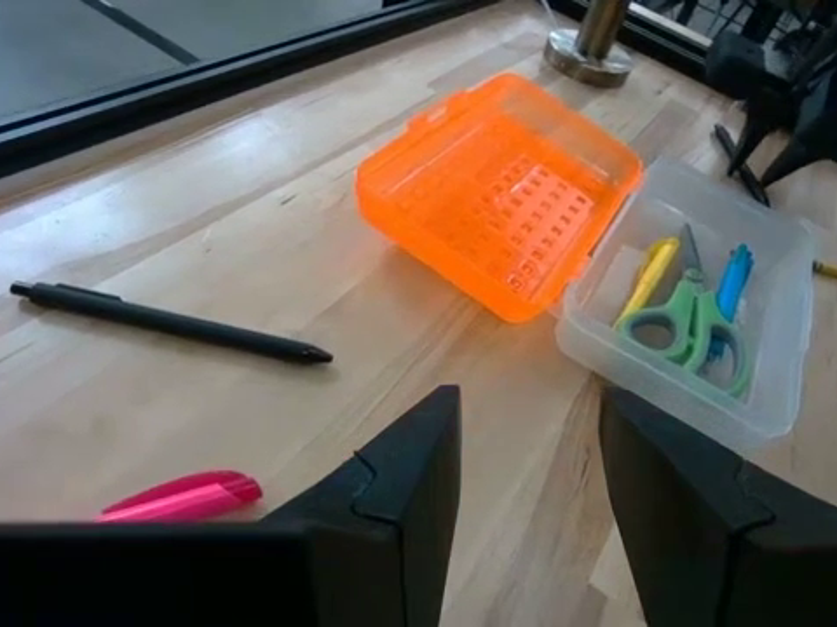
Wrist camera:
Is the gripper's right side, from the camera's view, the side facing the yellow pen located at x=663, y=251?
Yes
To spot the yellow pen located at x=663, y=251 near the beginning of an edge-to-edge sweep of the photo, should the sweep begin at the right or left edge?
Right
Which half of the frame is the worse place to drop a tool that must not touch the green-handled scissors located at x=689, y=316, right or left?
Right
Where would the green-handled scissors located at x=689, y=316 land, top or bottom, once the image is given a quarter-turn clockwise?
Bottom
